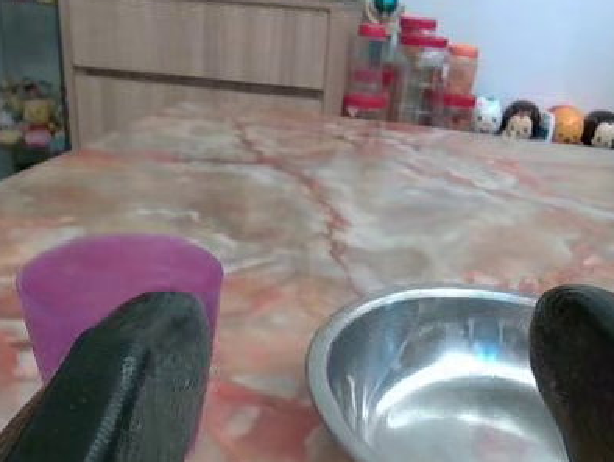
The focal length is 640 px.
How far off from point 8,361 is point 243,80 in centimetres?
107.9

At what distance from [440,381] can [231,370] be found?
10.7 centimetres

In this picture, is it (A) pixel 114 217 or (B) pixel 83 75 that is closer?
(A) pixel 114 217

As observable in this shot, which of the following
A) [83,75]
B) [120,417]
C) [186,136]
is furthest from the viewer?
[83,75]

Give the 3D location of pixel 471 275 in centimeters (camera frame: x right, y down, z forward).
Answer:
(12.2, 3.4, 46.9)

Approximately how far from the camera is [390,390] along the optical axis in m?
0.296

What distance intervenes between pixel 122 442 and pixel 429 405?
255mm

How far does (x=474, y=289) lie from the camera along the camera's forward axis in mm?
328

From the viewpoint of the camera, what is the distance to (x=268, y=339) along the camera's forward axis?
0.359 m

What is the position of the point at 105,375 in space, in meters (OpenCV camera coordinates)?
(-0.022, 0.016, 0.068)

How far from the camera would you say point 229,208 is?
22.37 inches

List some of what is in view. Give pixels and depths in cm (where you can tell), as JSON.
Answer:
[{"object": "large bowl", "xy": [458, 415], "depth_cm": 29.7}, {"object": "cup", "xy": [116, 302]}]

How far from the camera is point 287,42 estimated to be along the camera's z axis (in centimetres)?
129.4

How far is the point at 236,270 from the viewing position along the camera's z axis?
44.6cm

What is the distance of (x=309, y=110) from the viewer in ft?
4.374

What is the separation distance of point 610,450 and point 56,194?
563mm

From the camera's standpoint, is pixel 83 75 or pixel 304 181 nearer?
pixel 304 181

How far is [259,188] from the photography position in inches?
25.08
